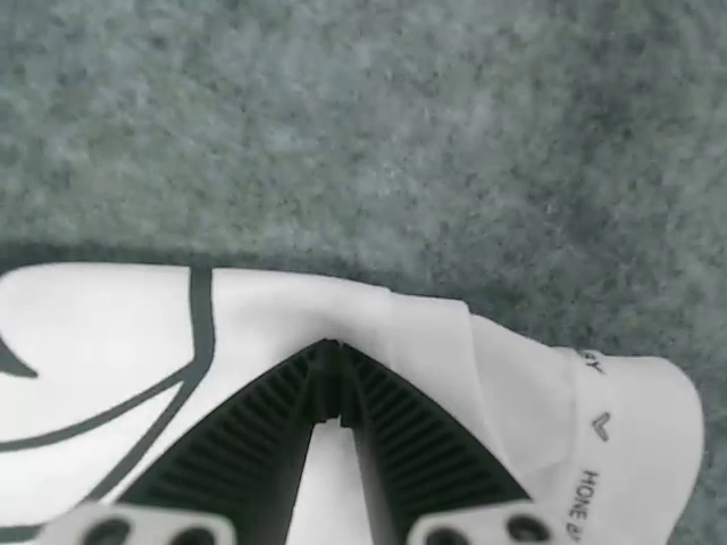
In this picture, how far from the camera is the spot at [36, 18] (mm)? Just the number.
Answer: 113
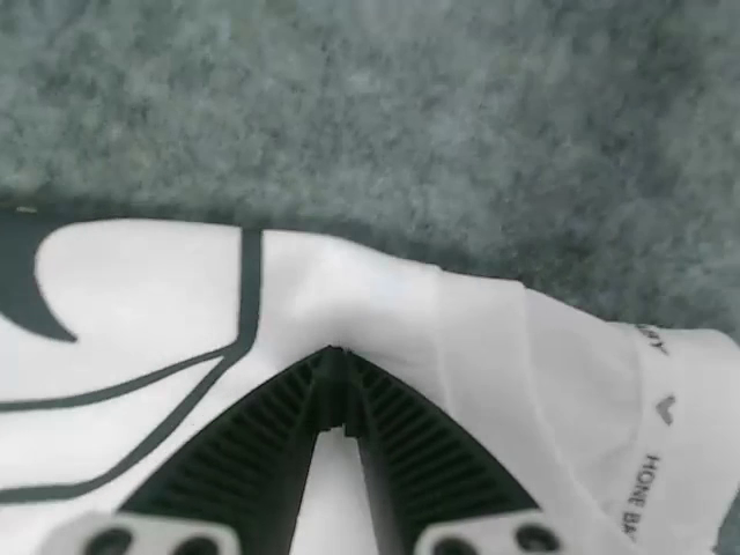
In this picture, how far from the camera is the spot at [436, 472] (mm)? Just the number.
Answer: 91
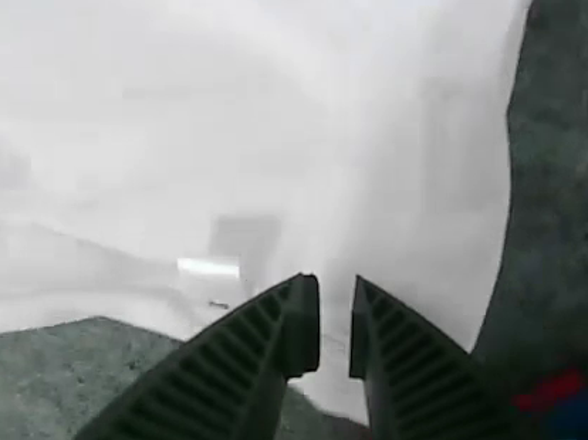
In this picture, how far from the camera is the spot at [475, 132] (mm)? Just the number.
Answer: 136
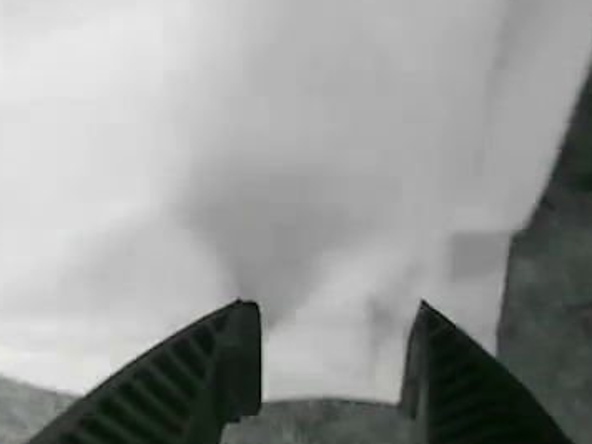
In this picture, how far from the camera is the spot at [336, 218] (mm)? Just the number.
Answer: 125
